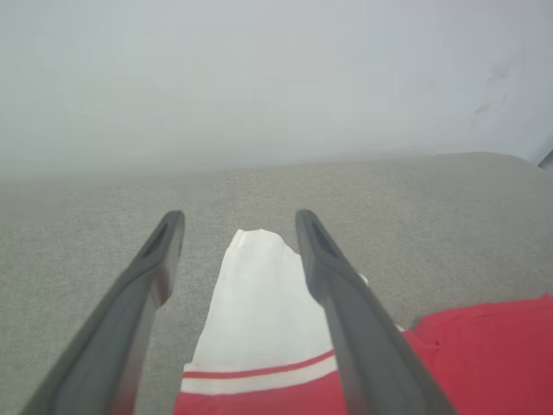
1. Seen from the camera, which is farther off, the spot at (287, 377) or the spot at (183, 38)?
The spot at (183, 38)
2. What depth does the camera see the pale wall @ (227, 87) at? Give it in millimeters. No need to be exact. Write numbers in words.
Four hundred forty-one millimetres
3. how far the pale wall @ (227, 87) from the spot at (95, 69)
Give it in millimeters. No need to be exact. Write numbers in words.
One hundred ninety-two millimetres
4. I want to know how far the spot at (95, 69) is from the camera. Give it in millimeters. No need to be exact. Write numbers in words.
Three hundred sixty-two millimetres
